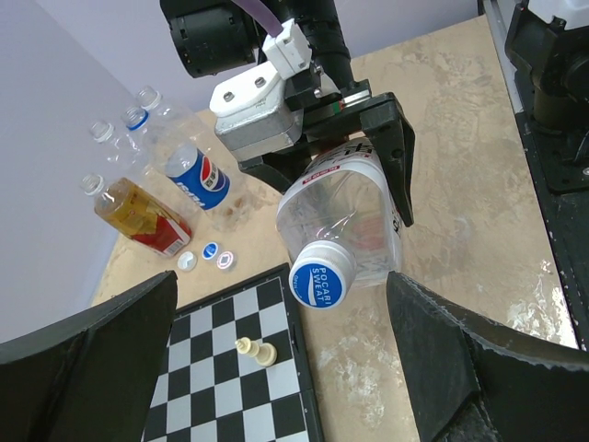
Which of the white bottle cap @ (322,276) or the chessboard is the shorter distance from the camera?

the white bottle cap

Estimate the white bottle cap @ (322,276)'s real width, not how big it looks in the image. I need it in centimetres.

2.9cm

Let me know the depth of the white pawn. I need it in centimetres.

39.6cm

